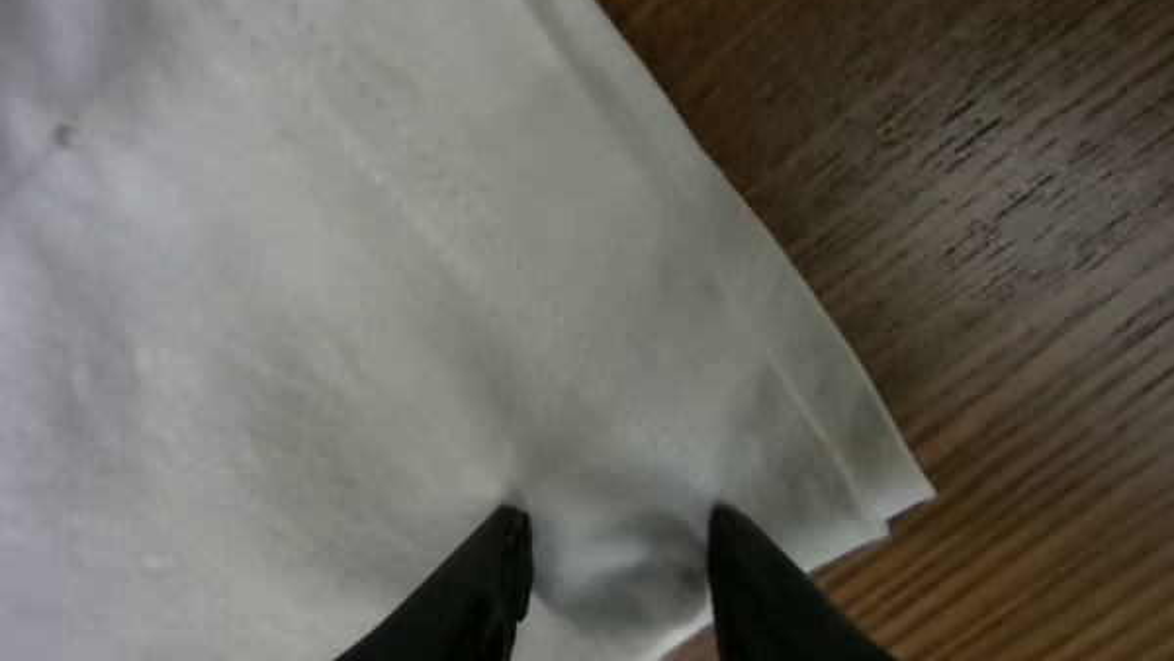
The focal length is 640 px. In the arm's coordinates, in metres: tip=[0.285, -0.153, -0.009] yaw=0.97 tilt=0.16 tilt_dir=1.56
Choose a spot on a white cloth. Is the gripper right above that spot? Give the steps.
White cloth: pixel (406, 296)
Spot straight below the gripper: (616, 523)
Gap right in the image ≈ -0.028 m
Gap up in the image ≈ 0.038 m
Image right, in the arm's axes = (cos(yaw), sin(yaw)) = (cos(0.97), sin(0.97)) = (0.565, 0.825)
Image up, in the arm's axes = (-sin(yaw), cos(yaw)) = (-0.825, 0.565)
Move = gap right * image right + gap up * image up = -0.028 * (0.565, 0.825) + 0.038 * (-0.825, 0.565) = (-0.047, -0.002) m
Goal = tip + move = (0.285, -0.153) + (-0.047, -0.002) = (0.238, -0.155) m
Distance to move = sqrt((-0.047)^2 + (-0.002)^2) = 0.047 m
Lined up (within 0.02 m)? 0.047 >= 0.02, so no
